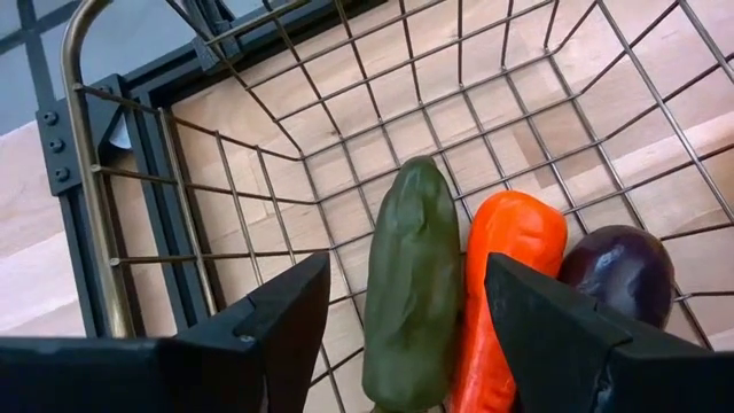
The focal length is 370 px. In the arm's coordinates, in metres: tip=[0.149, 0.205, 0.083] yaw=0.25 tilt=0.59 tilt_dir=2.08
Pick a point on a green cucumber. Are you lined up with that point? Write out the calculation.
Green cucumber: at (410, 281)
Going straight down, the gripper lands at: (415, 280)
Error right in the picture ≈ -0.002 m
Error up in the picture ≈ 0.000 m
Picture right, in the arm's axes = (cos(yaw), sin(yaw)) = (cos(0.25), sin(0.25)) = (0.969, 0.247)
Picture up, in the arm's axes = (-sin(yaw), cos(yaw)) = (-0.247, 0.969)
Move = error right × picture right + error up × picture up = -0.002 × (0.969, 0.247) + 0.000 × (-0.247, 0.969) = (-0.002, 0.000) m
Goal = tip + move = (0.149, 0.205) + (-0.002, 0.000) = (0.147, 0.205) m
Length of the move = √((-0.002)² + 0.000²) = 0.002 m
Lined up (within 0.02 m)? 0.002 < 0.02, so yes
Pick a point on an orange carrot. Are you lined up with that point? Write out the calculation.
Orange carrot: at (516, 227)
Going straight down, the gripper lands at: (415, 280)
Error right in the picture ≈ 0.044 m
Error up in the picture ≈ 0.021 m
Picture right, in the arm's axes = (cos(yaw), sin(yaw)) = (cos(0.25), sin(0.25)) = (0.969, 0.247)
Picture up, in the arm's axes = (-sin(yaw), cos(yaw)) = (-0.247, 0.969)
Move = error right × picture right + error up × picture up = 0.044 × (0.969, 0.247) + 0.021 × (-0.247, 0.969) = (0.037, 0.031) m
Goal = tip + move = (0.149, 0.205) + (0.037, 0.031) = (0.186, 0.236) m
Length of the move = √(0.037² + 0.031²) = 0.048 m
Lined up (within 0.02 m)? 0.048 ≥ 0.02, so no
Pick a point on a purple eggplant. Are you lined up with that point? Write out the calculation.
Purple eggplant: at (626, 272)
Going straight down, the gripper lands at: (415, 280)
Error right in the picture ≈ 0.085 m
Error up in the picture ≈ 0.001 m
Picture right, in the arm's axes = (cos(yaw), sin(yaw)) = (cos(0.25), sin(0.25)) = (0.969, 0.247)
Picture up, in the arm's axes = (-sin(yaw), cos(yaw)) = (-0.247, 0.969)
Move = error right × picture right + error up × picture up = 0.085 × (0.969, 0.247) + 0.001 × (-0.247, 0.969) = (0.082, 0.022) m
Goal = tip + move = (0.149, 0.205) + (0.082, 0.022) = (0.231, 0.227) m
Length of the move = √(0.082² + 0.022²) = 0.085 m
Lined up (within 0.02 m)? 0.085 ≥ 0.02, so no
